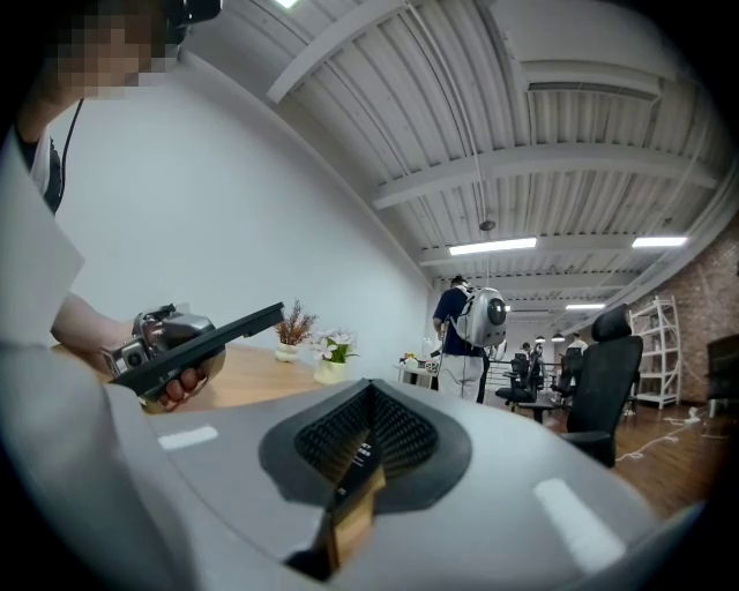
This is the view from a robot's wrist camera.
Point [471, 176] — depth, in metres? 1.49 m.
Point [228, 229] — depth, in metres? 1.03 m.
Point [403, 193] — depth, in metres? 1.97 m.
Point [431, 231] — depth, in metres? 2.97 m.
